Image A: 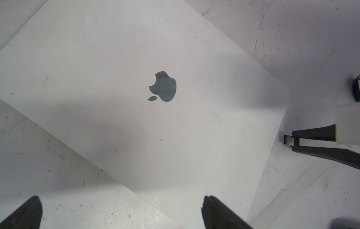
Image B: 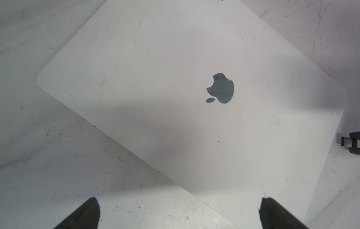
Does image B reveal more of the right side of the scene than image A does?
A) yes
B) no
B
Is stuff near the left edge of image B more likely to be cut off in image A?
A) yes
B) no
A
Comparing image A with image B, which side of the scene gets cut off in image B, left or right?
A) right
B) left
A
